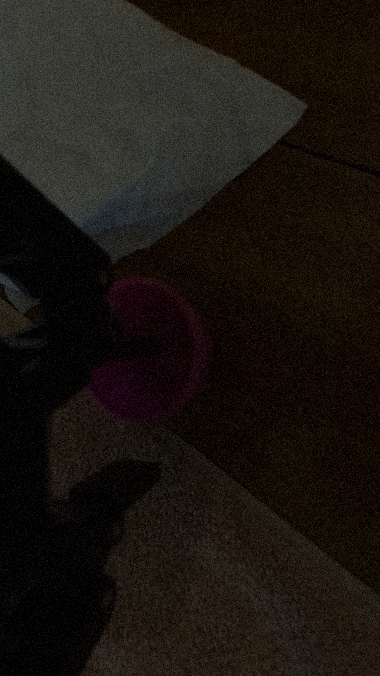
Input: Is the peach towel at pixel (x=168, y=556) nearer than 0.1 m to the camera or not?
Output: No
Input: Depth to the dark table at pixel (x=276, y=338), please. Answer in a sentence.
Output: From the viewpoint of this photo, the dark table at pixel (x=276, y=338) is 0.164 m away.
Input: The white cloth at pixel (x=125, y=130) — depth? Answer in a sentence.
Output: In camera coordinates, the white cloth at pixel (x=125, y=130) has a depth of 0.183 m.
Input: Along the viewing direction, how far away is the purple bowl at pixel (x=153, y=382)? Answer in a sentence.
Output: The z-distance from the camera to the purple bowl at pixel (x=153, y=382) is 0.176 m.
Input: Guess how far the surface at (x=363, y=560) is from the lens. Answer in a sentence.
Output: The photo places the surface at (x=363, y=560) at a depth of 0.148 m.
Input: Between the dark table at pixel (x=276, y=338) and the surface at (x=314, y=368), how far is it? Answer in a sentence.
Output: Going straight from the surface at (x=314, y=368) to the dark table at pixel (x=276, y=338) covers 0.020 m.
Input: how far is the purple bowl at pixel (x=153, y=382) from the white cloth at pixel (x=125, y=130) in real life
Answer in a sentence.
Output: The purple bowl at pixel (x=153, y=382) lies at a distance from the white cloth at pixel (x=125, y=130) of about 0.118 m.
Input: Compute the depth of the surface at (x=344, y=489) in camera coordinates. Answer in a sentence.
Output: Measured from the camera, the surface at (x=344, y=489) is 0.152 m away.
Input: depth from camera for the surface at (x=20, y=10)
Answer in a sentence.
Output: Relative to the camera, the surface at (x=20, y=10) sits at a depth of 0.201 m.
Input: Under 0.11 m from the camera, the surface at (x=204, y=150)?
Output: No
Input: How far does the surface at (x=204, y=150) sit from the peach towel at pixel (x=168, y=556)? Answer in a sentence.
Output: The distance from the peach towel at pixel (x=168, y=556) to the surface at (x=204, y=150) is 0.184 m.
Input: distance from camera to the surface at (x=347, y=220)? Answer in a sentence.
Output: The surface at (x=347, y=220) sits 0.154 m from the camera.
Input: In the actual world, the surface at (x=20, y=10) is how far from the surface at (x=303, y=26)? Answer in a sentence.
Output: The surface at (x=20, y=10) and the surface at (x=303, y=26) are 0.145 m apart.
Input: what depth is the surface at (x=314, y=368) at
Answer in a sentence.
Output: The photo places the surface at (x=314, y=368) at a depth of 0.158 m.
